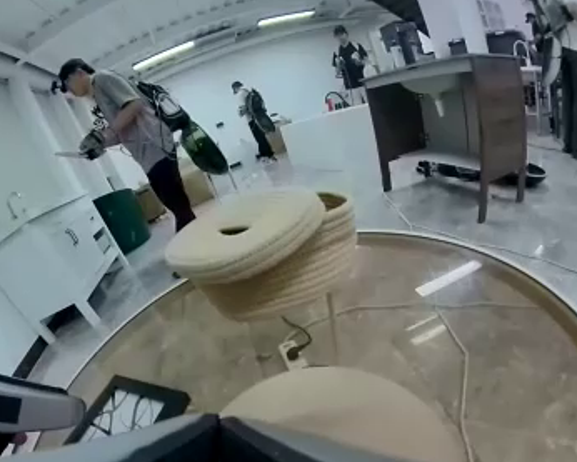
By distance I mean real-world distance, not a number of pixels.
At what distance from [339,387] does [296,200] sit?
1.158 ft

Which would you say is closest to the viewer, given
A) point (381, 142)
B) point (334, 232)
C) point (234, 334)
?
point (334, 232)

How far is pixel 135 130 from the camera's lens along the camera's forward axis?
1369 millimetres

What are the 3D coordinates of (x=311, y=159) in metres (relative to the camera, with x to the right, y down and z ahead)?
(0.298, -0.908, 3.357)

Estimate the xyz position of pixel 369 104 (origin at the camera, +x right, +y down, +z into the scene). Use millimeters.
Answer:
(541, -819, 1667)

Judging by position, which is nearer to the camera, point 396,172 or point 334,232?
point 334,232

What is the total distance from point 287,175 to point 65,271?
8.905ft

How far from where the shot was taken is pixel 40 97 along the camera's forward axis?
2410 millimetres

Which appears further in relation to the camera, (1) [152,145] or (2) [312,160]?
(2) [312,160]

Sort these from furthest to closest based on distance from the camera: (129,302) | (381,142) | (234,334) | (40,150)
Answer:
(40,150) → (381,142) → (129,302) → (234,334)

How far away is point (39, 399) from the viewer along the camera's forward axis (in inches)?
3.75

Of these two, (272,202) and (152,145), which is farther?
(152,145)

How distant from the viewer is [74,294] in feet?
3.701

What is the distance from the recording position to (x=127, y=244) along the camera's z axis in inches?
94.84

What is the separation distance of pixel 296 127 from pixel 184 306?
3334 millimetres

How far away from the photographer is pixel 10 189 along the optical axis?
1.422 meters

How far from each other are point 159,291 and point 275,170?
2.875 m

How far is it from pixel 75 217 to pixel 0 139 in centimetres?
140.2

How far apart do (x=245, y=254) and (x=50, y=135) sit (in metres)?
3.563

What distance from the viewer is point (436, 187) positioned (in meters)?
1.789

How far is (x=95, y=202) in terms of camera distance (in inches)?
78.50

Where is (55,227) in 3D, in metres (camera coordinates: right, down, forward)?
(-1.432, -0.102, 1.183)

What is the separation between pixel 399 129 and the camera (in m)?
1.800
